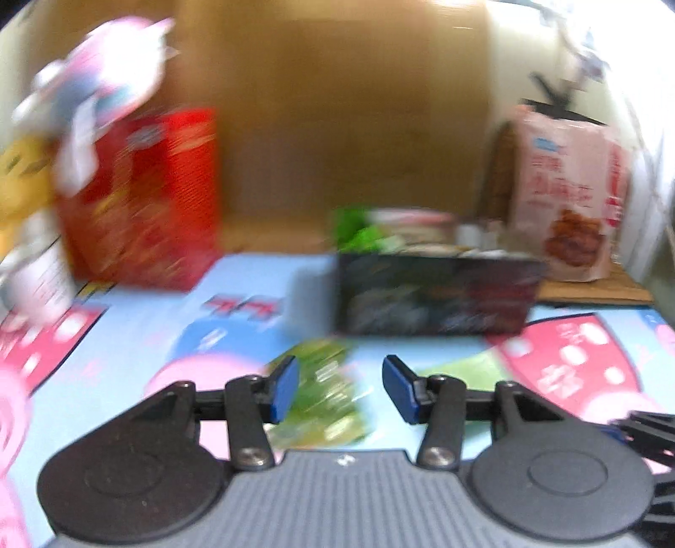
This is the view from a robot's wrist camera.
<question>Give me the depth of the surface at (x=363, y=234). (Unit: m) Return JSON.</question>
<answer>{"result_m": 0.341}</answer>
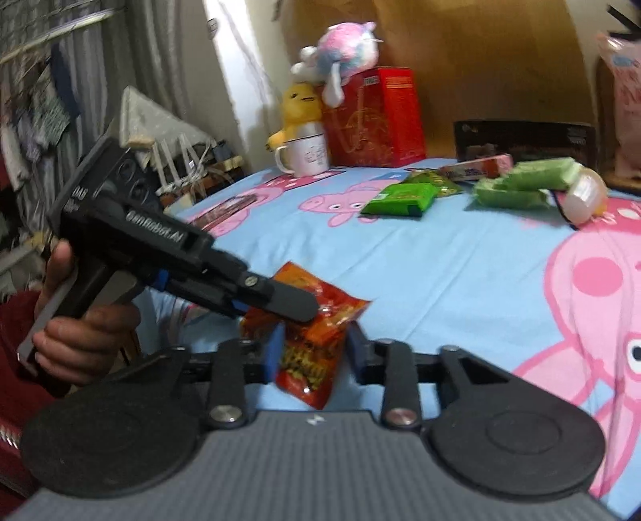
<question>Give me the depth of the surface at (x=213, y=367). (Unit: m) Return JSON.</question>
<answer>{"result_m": 0.074}</answer>
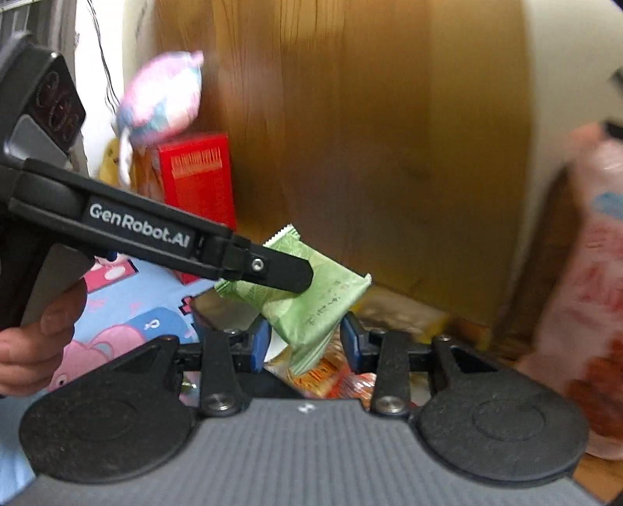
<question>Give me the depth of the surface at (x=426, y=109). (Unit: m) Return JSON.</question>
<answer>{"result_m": 0.233}</answer>
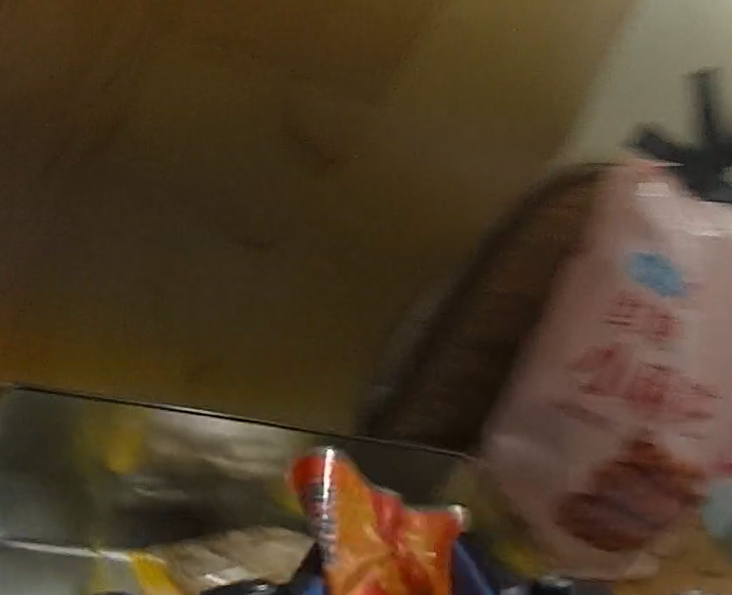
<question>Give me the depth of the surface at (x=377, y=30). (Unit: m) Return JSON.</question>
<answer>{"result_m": 0.233}</answer>
